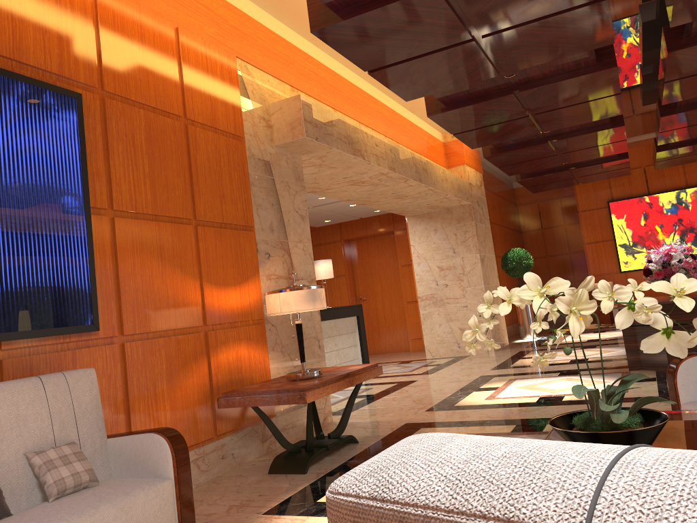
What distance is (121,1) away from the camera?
4.24 meters

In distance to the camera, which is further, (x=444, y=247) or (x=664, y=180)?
(x=664, y=180)

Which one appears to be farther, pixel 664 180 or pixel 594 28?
pixel 664 180

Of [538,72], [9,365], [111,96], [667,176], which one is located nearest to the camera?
[9,365]

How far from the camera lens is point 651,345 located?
1.81 metres

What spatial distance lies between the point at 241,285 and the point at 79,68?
2031mm

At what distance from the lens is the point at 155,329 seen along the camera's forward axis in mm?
4010

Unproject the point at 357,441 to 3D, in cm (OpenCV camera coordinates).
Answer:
(7, 164, 486)

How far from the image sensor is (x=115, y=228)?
3.84 m

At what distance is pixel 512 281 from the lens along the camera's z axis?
15.1 meters

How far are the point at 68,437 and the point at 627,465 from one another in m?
3.15

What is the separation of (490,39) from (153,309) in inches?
144

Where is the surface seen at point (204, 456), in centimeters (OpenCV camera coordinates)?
(-102, 156, 429)

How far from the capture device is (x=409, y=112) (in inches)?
392

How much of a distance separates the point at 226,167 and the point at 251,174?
429mm

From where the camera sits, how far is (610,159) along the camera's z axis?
38.7ft

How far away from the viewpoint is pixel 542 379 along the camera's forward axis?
6956 mm

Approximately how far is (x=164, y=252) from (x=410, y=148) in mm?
6041

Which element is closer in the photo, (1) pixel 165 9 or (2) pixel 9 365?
(2) pixel 9 365

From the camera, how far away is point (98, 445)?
10.1 feet

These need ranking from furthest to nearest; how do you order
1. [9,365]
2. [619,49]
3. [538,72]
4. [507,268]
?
[507,268] > [619,49] > [538,72] > [9,365]

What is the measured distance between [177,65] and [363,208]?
6.90 meters

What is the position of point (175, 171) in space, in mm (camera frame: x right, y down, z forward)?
(-1277, -482, 4447)
